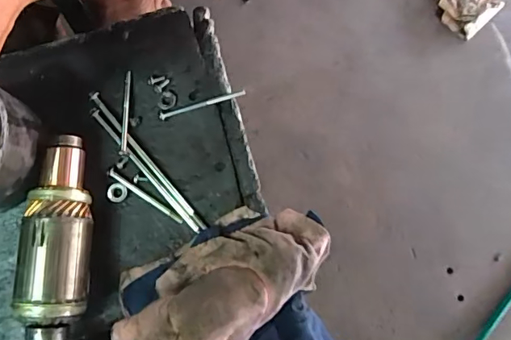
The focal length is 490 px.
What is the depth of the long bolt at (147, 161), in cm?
44.6
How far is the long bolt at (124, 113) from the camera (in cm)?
45.6
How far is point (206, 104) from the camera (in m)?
0.455
